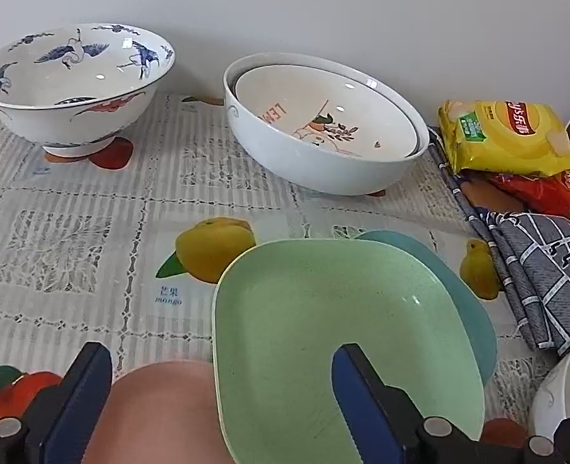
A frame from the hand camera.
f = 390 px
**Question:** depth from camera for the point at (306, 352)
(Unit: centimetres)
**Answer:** 20.1

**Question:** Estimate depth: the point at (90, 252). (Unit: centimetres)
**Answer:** 24.1

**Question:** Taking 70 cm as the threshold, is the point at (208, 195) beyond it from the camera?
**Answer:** No.

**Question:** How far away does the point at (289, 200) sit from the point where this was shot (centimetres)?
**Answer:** 32.8

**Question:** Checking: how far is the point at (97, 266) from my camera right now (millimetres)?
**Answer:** 236

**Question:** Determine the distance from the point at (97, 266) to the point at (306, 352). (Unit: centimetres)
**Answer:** 14.7

